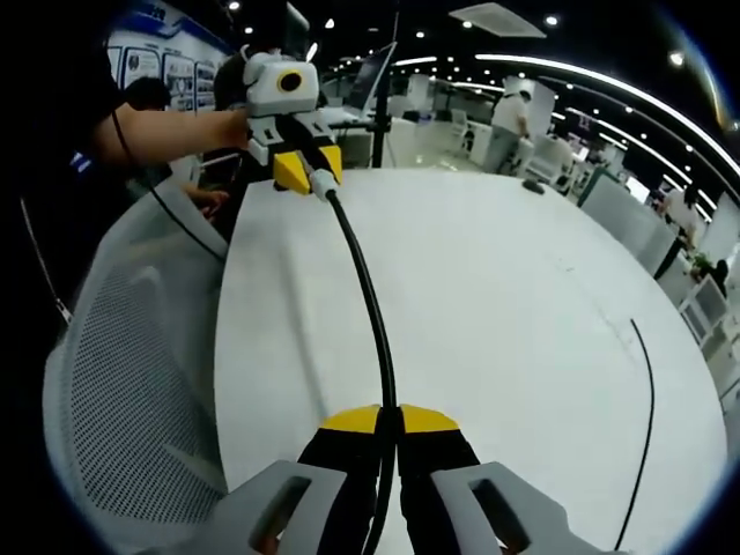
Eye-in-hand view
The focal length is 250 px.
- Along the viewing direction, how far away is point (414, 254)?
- about 36.4 cm
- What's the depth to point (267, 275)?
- about 30.6 cm
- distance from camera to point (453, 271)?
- about 34.6 cm
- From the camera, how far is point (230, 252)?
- about 33.6 cm
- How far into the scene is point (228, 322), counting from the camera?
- about 24.6 cm
